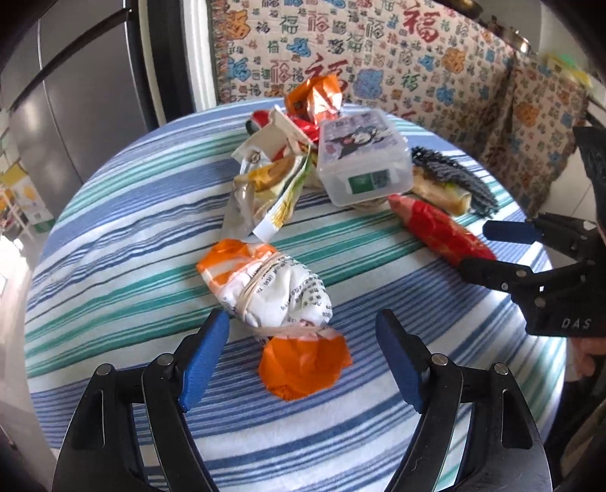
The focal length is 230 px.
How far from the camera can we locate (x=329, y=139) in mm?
146

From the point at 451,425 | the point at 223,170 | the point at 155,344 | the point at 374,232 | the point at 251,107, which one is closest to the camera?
the point at 451,425

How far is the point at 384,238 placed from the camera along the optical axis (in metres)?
0.168

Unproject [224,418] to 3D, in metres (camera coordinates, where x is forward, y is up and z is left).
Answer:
(0.092, -0.085, 0.039)

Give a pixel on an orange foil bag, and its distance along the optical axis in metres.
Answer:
(314, 98), 0.212 metres

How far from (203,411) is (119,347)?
71 millimetres

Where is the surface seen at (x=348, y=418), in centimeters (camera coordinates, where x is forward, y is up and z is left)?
(9.5, -8.5, -2.4)

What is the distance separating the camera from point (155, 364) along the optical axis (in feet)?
0.208

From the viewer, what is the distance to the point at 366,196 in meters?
0.136

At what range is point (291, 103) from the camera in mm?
237

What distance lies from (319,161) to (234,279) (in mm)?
86

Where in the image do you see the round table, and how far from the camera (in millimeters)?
(114, 265), 141 millimeters

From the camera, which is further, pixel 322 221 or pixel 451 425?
pixel 322 221

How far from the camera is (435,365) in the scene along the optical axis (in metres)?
0.065

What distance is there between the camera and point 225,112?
1.045ft

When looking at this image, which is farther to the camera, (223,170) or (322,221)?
(223,170)

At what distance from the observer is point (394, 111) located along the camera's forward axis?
53.7 cm

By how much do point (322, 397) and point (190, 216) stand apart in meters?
0.161

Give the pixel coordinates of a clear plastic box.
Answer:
(360,159)

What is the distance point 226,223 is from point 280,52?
19.80 inches
